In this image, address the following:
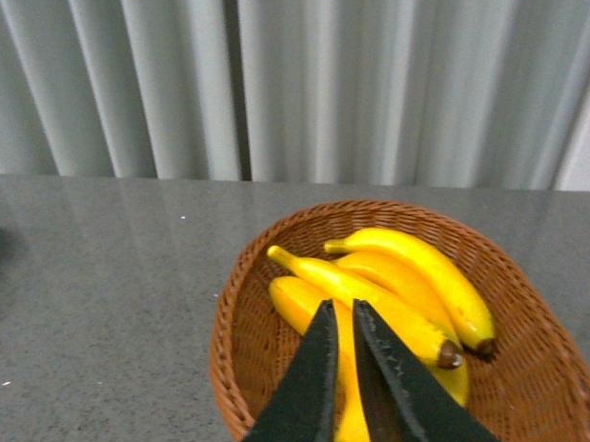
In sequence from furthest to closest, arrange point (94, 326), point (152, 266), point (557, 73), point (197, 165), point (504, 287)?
point (197, 165) > point (557, 73) > point (152, 266) > point (94, 326) > point (504, 287)

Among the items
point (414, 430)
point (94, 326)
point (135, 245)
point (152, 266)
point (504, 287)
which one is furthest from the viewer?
point (135, 245)

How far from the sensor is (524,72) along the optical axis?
55.2cm

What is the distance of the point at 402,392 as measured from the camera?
67mm

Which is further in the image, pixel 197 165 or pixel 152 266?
pixel 197 165

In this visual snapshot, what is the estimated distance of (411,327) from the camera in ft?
0.85

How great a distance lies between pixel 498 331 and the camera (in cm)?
31.9

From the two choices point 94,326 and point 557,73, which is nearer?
point 94,326

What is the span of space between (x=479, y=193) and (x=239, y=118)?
41.6 cm

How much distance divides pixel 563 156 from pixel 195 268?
586 mm

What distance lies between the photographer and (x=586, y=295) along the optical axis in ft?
1.29

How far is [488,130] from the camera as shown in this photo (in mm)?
589

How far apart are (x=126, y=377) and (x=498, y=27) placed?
0.61m

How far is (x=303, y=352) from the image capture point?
0.252 feet

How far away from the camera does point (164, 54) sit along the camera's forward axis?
0.59 m

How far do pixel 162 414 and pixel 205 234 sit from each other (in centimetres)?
26.0

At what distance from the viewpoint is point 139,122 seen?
0.67 meters

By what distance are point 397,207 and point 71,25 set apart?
573 mm

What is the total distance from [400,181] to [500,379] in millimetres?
408

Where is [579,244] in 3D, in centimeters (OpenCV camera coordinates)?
(36.6, 3.0, 47.9)

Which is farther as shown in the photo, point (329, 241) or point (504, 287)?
point (329, 241)

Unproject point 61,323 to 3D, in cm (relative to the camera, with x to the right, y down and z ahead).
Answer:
(-23.1, 10.2, 37.5)

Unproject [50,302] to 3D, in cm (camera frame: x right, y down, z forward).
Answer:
(-26.0, 8.6, 40.2)
